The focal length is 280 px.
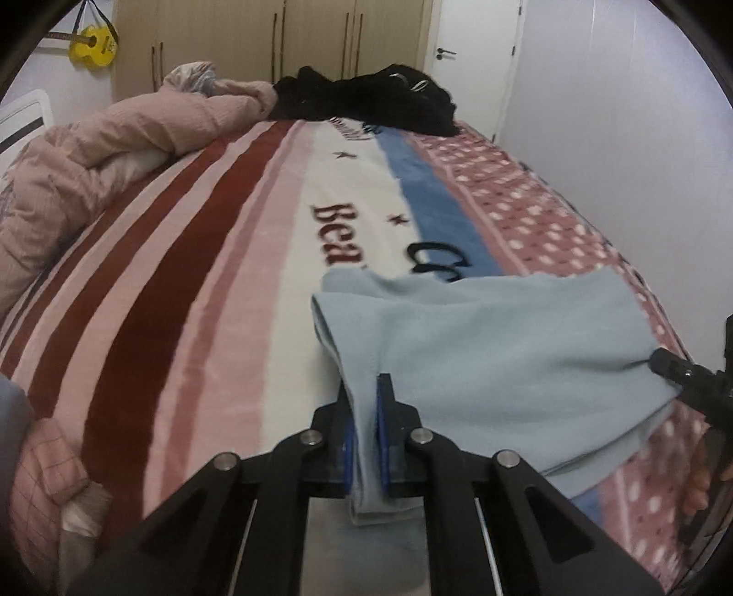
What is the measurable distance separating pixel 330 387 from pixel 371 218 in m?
0.21

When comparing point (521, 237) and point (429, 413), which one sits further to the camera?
point (521, 237)

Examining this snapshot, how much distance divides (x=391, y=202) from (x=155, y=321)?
0.977 feet

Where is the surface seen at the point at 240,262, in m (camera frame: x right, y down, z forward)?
(-0.119, -0.044, 0.249)

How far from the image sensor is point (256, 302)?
217 mm

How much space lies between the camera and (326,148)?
49.2 centimetres

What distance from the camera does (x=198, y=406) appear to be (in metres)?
0.15

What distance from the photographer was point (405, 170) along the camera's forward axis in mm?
426

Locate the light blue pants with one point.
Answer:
[500, 349]

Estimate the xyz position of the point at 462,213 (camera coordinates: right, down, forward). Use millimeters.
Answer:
(129, -125, 340)

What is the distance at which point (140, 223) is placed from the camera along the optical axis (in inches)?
12.31

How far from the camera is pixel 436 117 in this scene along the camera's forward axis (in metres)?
0.64

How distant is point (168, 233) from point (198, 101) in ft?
1.68

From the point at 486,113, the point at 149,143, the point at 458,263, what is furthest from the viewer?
the point at 486,113

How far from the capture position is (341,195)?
348 millimetres

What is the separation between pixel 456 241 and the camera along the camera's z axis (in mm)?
296

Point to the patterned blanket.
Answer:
(193,294)

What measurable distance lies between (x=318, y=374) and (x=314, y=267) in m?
0.11

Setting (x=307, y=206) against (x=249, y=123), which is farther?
(x=249, y=123)
